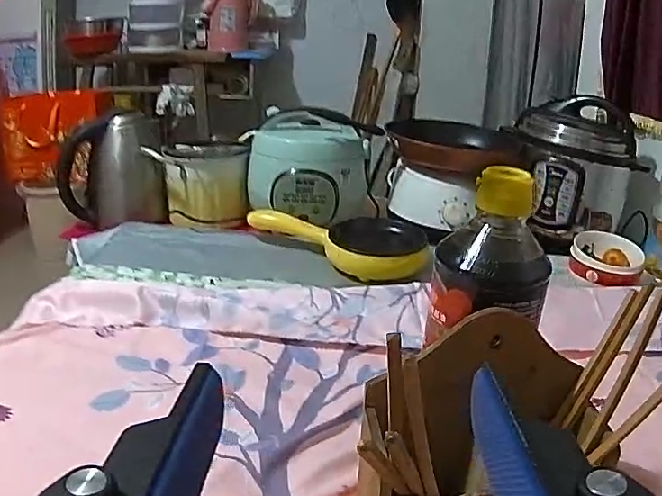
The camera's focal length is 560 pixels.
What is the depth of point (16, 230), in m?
2.04
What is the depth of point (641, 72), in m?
1.01
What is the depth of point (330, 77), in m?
2.46
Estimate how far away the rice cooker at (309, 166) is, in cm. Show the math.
Physical span: about 20.7 cm
Opposite edges: (249, 165), (366, 168)
Span in the image = sqrt((366 - 249)^2 + (168 - 165)^2) = 117 px
Depth = focal length * physical span / span in the image = 560 * 20.7 / 117 = 99.1 cm
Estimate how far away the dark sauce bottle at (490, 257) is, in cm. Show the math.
Physical span: about 7.3 cm
Opposite edges: (435, 251), (550, 265)
Span in the image = sqrt((550 - 435)^2 + (265 - 251)^2) = 116 px
Depth = focal length * physical span / span in the image = 560 * 7.3 / 116 = 35.2 cm
